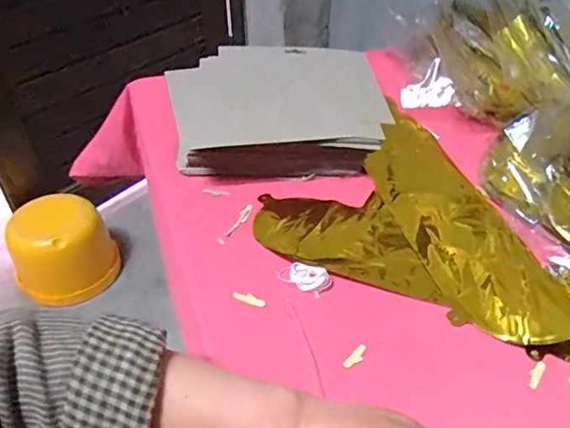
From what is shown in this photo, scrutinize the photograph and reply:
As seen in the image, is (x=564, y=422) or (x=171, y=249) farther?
(x=171, y=249)

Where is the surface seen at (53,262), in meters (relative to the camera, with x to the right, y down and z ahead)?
(-0.604, 0.127, 1.368)

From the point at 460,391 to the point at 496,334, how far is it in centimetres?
6.9

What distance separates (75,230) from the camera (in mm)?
1355

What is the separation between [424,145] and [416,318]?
255 millimetres

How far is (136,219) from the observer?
1.582 metres

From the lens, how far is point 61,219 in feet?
4.427

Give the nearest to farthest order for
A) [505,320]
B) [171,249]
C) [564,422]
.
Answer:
1. [564,422]
2. [505,320]
3. [171,249]

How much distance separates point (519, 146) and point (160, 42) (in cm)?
137.7

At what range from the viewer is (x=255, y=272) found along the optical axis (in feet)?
1.481

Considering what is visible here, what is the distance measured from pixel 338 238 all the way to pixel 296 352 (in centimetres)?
13.3

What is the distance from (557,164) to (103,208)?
143.8 cm

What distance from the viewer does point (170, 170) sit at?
1.827 ft

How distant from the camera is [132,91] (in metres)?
0.687

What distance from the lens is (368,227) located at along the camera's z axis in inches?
20.27

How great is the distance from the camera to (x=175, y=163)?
22.12 inches

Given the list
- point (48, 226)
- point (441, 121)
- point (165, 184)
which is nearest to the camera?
point (165, 184)

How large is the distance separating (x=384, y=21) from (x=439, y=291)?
2.721ft

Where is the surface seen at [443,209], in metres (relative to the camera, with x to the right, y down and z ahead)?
(0.166, -0.005, 0.532)

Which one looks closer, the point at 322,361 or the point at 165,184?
the point at 322,361

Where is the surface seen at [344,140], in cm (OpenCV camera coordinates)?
(6.3, -7.6, 54.0)

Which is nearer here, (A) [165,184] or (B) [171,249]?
(B) [171,249]

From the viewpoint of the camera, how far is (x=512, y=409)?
1.219 feet
